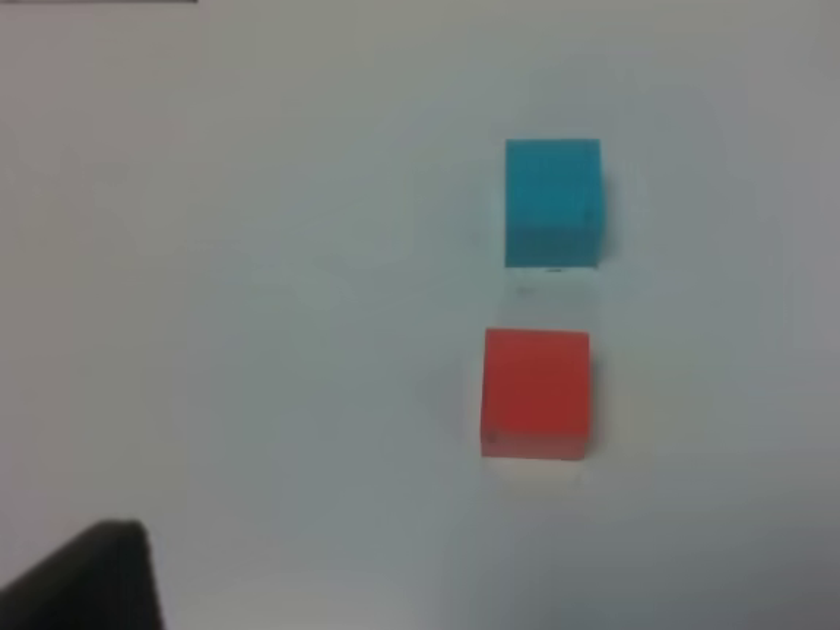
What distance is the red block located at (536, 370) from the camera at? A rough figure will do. The red block located at (536, 370) has a depth from the camera of 32 cm.
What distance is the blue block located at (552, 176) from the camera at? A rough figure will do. The blue block located at (552, 176) has a depth from the camera of 35 cm.
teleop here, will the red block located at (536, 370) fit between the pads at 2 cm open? No.
